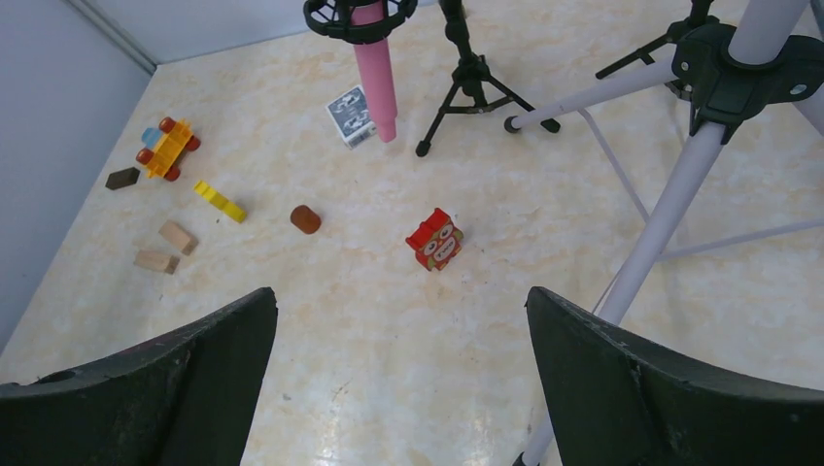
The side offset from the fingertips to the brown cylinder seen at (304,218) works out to 133 mm left.
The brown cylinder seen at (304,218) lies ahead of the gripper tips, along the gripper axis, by 283 mm.
